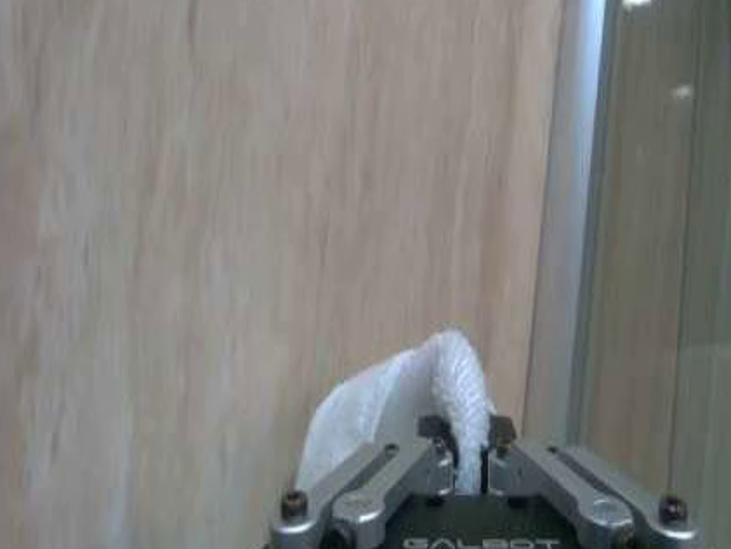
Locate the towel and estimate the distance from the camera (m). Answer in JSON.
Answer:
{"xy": [393, 403], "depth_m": 0.206}

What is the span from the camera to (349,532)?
128 millimetres

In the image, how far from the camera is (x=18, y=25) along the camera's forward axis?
0.635 feet

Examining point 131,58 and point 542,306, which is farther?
point 542,306

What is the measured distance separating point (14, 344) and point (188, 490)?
0.271 ft

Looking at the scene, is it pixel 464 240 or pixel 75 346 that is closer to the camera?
pixel 75 346

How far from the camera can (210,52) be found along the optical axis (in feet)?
0.785

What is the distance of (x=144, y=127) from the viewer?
22.4cm

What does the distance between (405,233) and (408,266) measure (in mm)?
15

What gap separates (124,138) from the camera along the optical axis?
0.220 meters

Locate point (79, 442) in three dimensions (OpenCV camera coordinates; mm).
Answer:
(-103, 45, 220)

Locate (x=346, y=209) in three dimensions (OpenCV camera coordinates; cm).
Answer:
(-0.9, -2.6, 29.9)

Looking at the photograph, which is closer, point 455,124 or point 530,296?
point 455,124

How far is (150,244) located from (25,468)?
7.0 centimetres

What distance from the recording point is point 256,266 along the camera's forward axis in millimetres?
265

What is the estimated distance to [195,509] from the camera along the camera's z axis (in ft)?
0.838

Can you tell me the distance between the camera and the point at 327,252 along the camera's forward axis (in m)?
0.294

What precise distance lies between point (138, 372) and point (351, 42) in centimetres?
15.5
